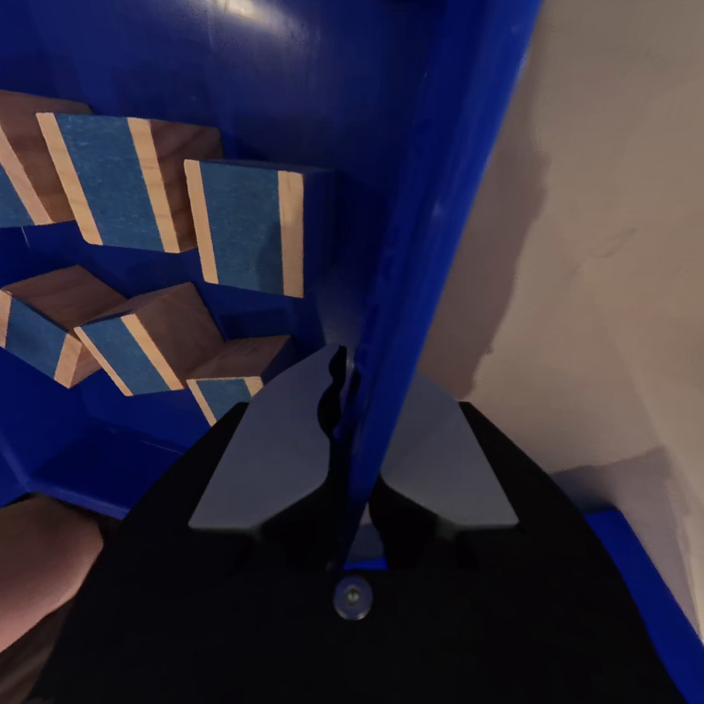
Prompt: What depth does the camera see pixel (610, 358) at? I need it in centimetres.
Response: 14.6 centimetres

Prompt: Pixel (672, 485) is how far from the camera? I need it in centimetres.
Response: 17.1 centimetres

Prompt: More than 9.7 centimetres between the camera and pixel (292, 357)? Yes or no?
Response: Yes

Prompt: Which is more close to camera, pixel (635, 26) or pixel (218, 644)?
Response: Pixel (218, 644)

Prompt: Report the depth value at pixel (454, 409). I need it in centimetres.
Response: 9.3 centimetres

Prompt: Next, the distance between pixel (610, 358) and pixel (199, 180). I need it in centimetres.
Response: 17.7 centimetres

